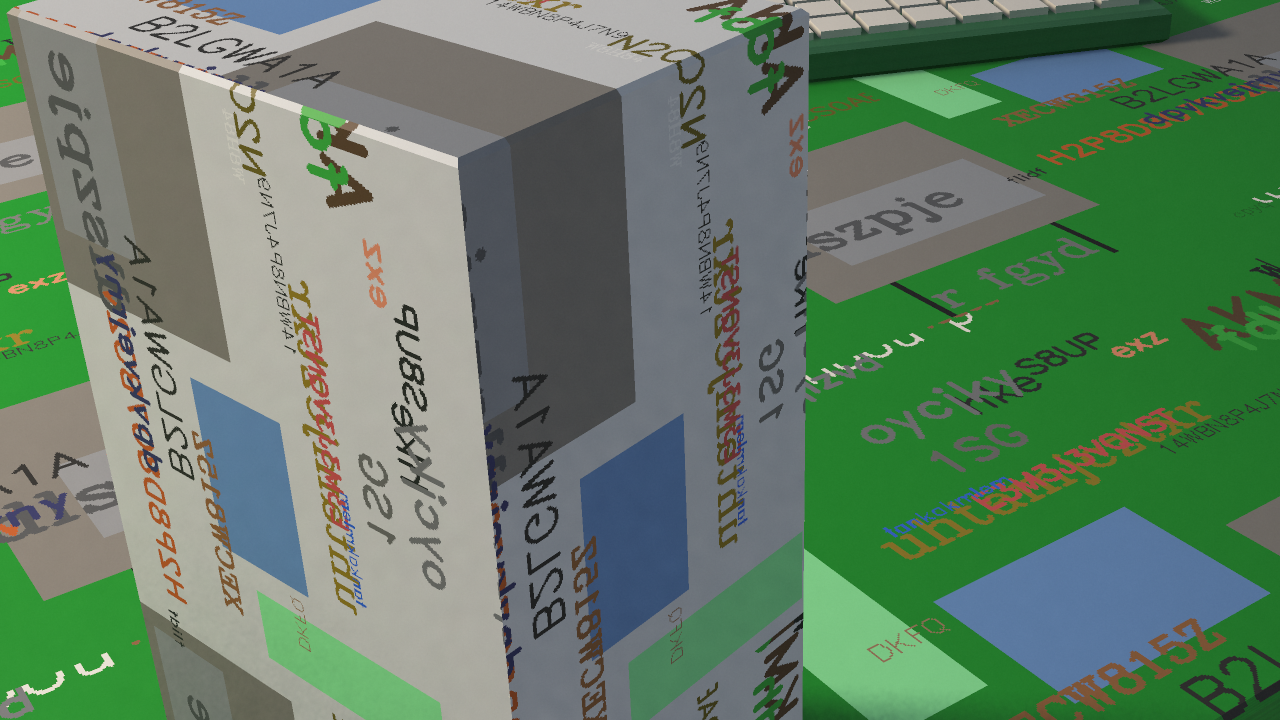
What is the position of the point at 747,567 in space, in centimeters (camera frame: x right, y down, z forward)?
(1.6, 3.2, 26.2)

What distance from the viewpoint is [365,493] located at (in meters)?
0.23

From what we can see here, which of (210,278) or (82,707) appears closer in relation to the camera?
(210,278)

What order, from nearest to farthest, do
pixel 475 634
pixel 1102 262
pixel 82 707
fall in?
1. pixel 475 634
2. pixel 82 707
3. pixel 1102 262

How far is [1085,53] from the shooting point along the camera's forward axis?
0.67 meters

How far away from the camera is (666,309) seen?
226 mm

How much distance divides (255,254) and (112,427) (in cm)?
6.5

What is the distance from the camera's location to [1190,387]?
1.483 feet

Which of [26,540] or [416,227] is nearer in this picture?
[416,227]

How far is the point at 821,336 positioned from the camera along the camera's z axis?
0.48 metres

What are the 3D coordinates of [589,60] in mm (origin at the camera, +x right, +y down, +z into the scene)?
(-6, -37, 215)

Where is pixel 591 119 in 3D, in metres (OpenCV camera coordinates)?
(-0.006, -0.028, 0.204)

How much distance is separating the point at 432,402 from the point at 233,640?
8.6 cm

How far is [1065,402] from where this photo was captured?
1.470 feet

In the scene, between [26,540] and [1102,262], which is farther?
[1102,262]

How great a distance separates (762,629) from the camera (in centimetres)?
27.2

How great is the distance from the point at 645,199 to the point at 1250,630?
0.694ft

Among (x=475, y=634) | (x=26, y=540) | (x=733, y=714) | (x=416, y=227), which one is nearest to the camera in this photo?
(x=416, y=227)

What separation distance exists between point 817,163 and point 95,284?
0.36 meters

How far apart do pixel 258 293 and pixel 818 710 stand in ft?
0.55

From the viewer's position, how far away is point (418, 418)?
0.21 m

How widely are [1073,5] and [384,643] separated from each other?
1.666 feet

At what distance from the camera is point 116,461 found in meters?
0.28
